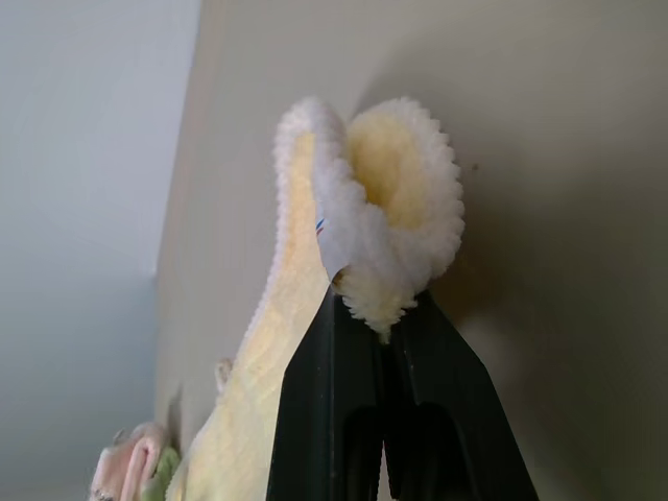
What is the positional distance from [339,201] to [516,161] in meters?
0.04

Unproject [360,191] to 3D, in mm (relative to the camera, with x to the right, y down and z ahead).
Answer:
(6, -11, 77)

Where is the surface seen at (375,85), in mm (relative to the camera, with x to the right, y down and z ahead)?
(16, -55, 137)

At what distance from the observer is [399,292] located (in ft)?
0.23

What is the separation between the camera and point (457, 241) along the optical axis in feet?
0.26

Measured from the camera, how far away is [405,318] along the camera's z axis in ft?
0.22

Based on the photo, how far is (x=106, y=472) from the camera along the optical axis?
43.3 cm

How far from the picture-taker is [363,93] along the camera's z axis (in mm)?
144

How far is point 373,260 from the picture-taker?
2.74 inches

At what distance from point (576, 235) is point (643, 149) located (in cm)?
1.7

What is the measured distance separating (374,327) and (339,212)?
2.1cm

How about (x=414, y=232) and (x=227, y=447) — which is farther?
(x=227, y=447)

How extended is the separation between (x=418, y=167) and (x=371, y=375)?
50 millimetres

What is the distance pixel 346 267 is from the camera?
7.0 centimetres

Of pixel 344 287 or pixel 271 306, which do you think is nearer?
pixel 344 287

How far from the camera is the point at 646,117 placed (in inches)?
2.67

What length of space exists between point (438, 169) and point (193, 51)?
0.60 m

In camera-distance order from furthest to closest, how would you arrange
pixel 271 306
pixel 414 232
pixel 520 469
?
1. pixel 271 306
2. pixel 414 232
3. pixel 520 469

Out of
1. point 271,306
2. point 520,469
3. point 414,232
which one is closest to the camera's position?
point 520,469

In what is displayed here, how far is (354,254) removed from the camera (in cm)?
7.0

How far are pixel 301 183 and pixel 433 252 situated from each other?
0.08 metres

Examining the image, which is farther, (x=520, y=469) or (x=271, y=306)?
(x=271, y=306)

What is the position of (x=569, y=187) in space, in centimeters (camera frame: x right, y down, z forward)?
(4.5, -1.2, 7.7)
